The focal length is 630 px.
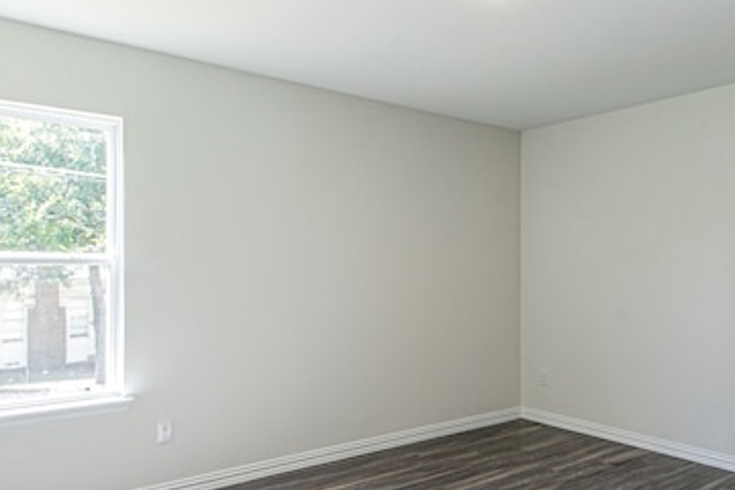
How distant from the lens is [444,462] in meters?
4.05

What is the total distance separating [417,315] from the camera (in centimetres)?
460

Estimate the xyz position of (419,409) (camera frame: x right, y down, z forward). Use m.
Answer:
(0.40, 1.21, 4.60)

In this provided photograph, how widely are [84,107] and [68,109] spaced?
8 cm

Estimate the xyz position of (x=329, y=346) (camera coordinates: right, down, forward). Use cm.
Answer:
(-22, 66, 421)

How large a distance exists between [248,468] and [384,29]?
2621 mm

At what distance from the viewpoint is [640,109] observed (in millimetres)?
4240

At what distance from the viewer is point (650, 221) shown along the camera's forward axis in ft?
13.7

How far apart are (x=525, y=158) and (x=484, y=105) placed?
93 centimetres

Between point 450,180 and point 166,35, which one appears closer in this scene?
point 166,35

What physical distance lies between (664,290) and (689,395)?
708 mm

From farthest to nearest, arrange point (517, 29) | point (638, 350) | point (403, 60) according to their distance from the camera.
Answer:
point (638, 350)
point (403, 60)
point (517, 29)

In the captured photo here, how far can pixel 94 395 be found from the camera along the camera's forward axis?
11.5 ft

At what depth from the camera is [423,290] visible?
182 inches

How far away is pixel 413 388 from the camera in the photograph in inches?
180

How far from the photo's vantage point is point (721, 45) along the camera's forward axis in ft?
9.95

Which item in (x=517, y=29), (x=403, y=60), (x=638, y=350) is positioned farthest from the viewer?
(x=638, y=350)

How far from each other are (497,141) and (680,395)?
2391mm

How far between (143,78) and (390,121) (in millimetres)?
1614

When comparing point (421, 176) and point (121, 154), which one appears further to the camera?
point (421, 176)

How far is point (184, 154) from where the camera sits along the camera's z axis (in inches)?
147

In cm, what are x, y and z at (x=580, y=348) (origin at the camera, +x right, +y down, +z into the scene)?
(165, 79, 465)
